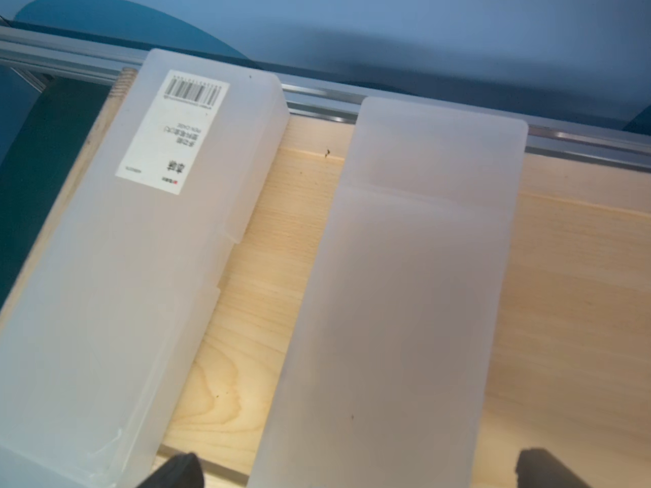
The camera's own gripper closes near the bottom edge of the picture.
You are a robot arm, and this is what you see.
Is the gripper's aim off the frosted case located at (x=408, y=311) by no more than 2 cm? Format: JSON
Answer:
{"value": false}
Say the depth of the frosted case located at (x=408, y=311). Use centimeters. A rough figure will do. Format: JSON
Answer:
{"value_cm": 13}
